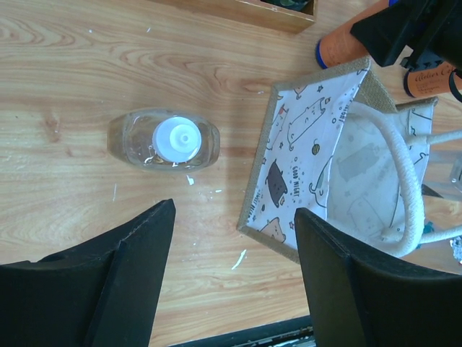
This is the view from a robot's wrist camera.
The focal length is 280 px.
The lateral correction needed for the cap at pixel (x=177, y=137) is to the left.
I need to move sideways to line up with the orange bottle at pixel (x=339, y=47), and the move is 0.14 metres to the right.
In camera coordinates, the orange bottle at pixel (x=339, y=47) has a depth of 0.38 metres.
Looking through the camera, the cap at pixel (x=177, y=137) is about 0.17 metres away.
